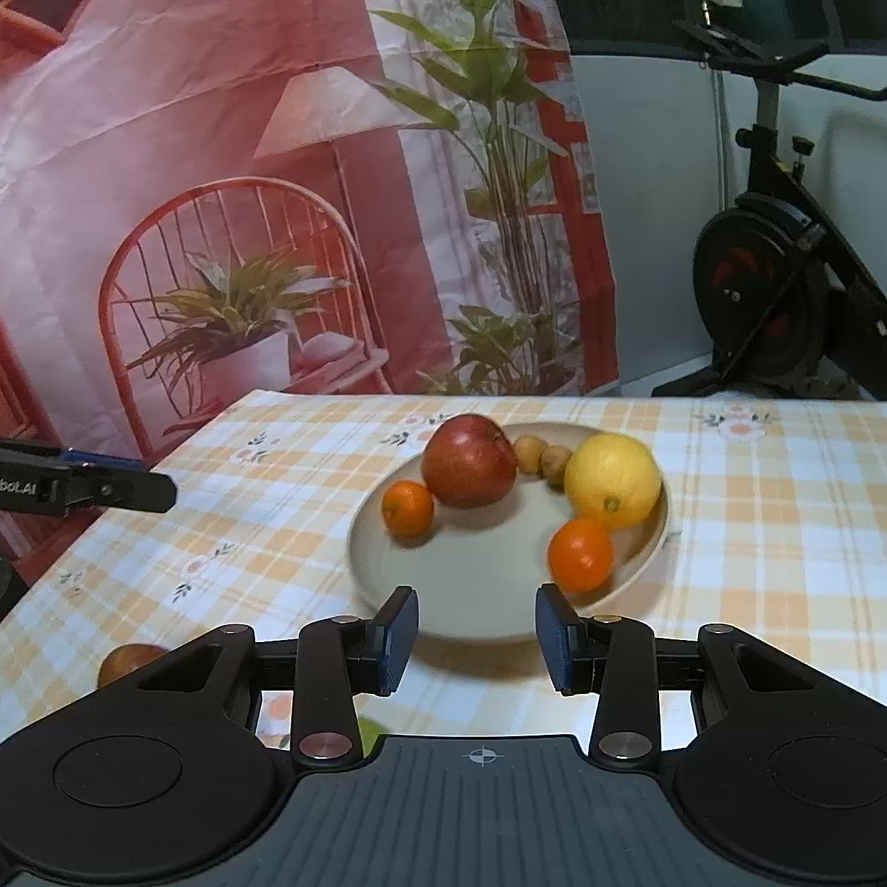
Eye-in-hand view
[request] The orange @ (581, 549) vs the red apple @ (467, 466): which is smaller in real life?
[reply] The orange
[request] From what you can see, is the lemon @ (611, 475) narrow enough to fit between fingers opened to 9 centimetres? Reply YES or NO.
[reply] YES
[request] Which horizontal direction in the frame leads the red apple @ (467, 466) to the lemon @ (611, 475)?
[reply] Right
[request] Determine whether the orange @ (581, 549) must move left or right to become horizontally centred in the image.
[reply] Left
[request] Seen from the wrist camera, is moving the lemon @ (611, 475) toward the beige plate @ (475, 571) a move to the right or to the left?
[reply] Left
